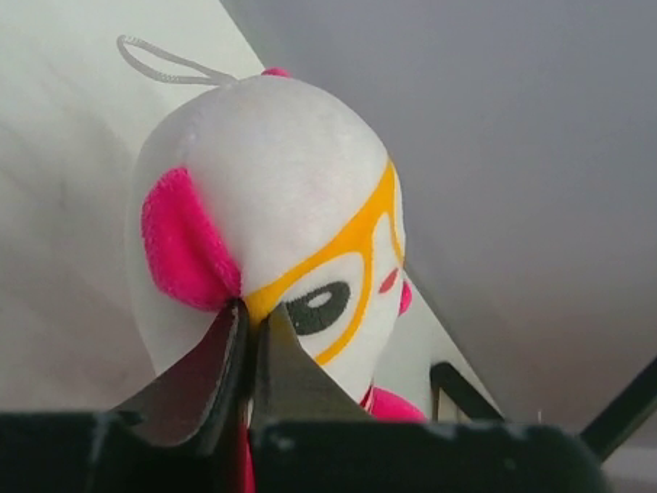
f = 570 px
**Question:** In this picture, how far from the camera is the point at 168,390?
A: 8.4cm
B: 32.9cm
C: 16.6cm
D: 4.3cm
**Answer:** A

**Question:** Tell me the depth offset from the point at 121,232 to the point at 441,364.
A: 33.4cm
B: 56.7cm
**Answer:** A

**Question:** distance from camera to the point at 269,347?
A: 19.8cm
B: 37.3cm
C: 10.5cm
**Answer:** C

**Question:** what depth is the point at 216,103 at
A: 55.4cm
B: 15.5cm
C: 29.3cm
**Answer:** B

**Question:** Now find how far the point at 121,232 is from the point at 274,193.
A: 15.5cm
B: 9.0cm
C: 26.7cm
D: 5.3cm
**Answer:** A

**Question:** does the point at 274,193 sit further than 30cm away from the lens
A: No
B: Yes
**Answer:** A

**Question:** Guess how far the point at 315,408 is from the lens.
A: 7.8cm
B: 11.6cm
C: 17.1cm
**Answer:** A

